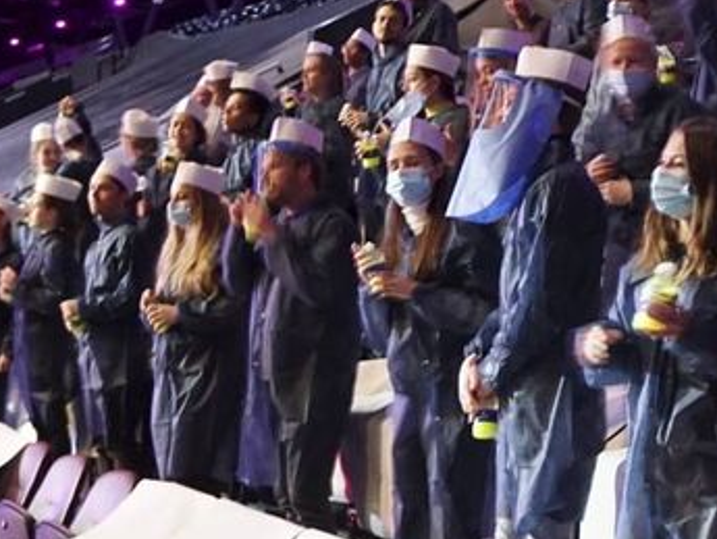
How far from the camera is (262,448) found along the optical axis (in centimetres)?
504

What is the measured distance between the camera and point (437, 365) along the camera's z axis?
4.09 meters

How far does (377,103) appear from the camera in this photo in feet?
21.7

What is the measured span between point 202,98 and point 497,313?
3914mm

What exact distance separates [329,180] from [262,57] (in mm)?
6786

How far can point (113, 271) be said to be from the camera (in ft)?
19.4

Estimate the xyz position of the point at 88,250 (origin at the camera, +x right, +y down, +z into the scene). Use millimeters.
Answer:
(-1076, -81, 6304)

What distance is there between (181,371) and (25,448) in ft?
3.46

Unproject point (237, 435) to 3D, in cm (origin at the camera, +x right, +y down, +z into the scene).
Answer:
(-40, 56, 527)

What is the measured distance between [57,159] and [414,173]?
3.75 metres

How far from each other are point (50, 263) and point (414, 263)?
2.94m

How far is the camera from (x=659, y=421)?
292cm

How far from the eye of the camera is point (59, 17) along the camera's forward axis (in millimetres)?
28563

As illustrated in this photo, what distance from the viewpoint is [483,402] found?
135 inches

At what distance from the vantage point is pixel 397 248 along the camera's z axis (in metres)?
4.15

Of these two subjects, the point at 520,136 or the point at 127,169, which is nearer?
the point at 520,136

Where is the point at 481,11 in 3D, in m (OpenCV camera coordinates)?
(0.73, -1.54, 9.00)

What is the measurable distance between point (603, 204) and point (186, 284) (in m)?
1.98

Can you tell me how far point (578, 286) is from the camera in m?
3.41
